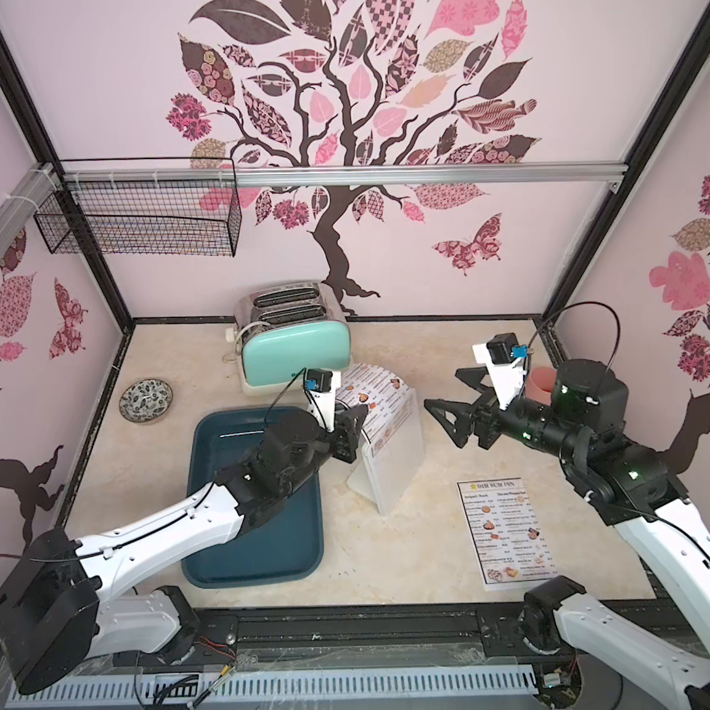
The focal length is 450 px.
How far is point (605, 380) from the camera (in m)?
0.481
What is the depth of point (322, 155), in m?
0.938
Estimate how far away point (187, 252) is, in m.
0.897
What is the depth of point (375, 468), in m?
0.787
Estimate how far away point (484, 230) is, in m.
1.100
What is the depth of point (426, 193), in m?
1.017
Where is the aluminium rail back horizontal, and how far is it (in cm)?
(212, 169), 94.1 cm
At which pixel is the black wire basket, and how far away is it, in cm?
(127, 208), 97.1 cm
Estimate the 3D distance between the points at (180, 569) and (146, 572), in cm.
32.0
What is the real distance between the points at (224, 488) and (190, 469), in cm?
34.4
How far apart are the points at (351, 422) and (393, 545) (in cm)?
32.3
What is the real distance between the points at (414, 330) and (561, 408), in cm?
73.6
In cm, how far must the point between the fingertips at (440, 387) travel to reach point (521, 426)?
13.2
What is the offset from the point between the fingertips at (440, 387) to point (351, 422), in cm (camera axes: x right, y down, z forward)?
-13.1, 5.5, 2.6
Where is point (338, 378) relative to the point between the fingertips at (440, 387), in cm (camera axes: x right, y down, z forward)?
-15.1, -1.4, 1.0
